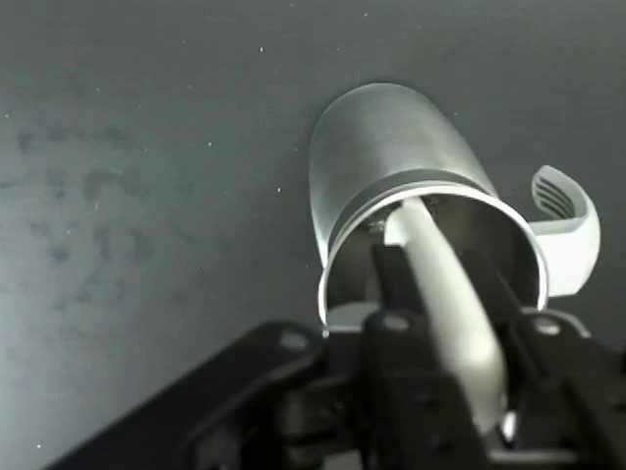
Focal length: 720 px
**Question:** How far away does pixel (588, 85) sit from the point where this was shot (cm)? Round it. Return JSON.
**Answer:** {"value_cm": 47}

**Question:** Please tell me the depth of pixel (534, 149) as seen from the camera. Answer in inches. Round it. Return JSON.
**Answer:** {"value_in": 19}

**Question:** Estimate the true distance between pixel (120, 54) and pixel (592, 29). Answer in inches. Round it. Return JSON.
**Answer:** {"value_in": 12}

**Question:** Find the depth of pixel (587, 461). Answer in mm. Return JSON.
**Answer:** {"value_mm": 94}

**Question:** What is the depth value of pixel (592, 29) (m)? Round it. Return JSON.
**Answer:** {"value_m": 0.46}

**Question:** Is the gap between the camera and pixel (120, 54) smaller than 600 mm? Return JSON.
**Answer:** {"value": true}

